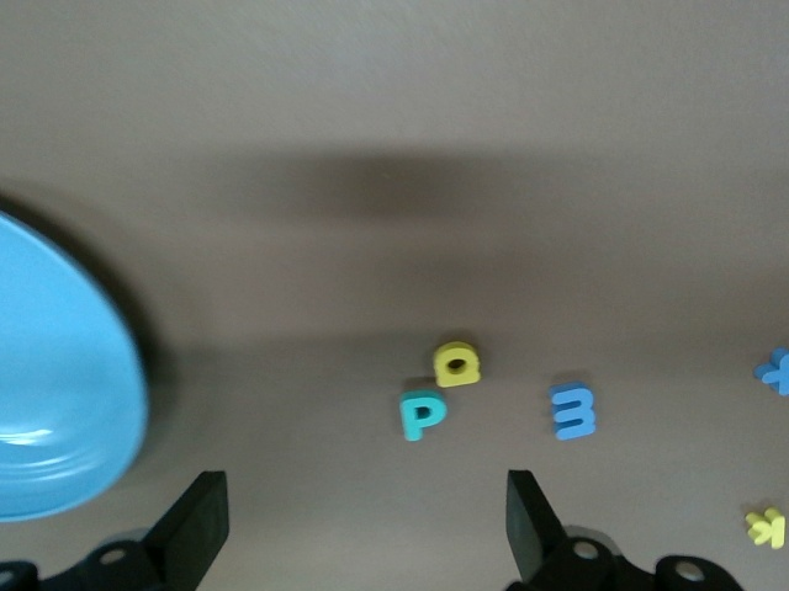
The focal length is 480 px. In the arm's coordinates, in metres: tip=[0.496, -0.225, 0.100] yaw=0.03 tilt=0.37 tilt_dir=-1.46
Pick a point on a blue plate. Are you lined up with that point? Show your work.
Blue plate: pixel (49, 394)
Spot straight below the gripper: (372, 328)
Error right in the image ≈ -0.180 m
Error up in the image ≈ -0.031 m
Image right, in the arm's axes = (cos(yaw), sin(yaw)) = (cos(0.03), sin(0.03)) = (1.000, 0.030)
Image up, in the arm's axes = (-sin(yaw), cos(yaw)) = (-0.030, 1.000)
Move = error right × image right + error up × image up = -0.180 × (1.000, 0.030) + (-0.031) × (-0.030, 1.000) = (-0.179, -0.036) m
Goal = tip + move = (0.496, -0.225) + (-0.179, -0.036) = (0.317, -0.261) m
Distance to move = √((-0.179)² + (-0.036)²) = 0.183 m
Lined up (within 0.02 m)? 0.183 ≥ 0.02, so no
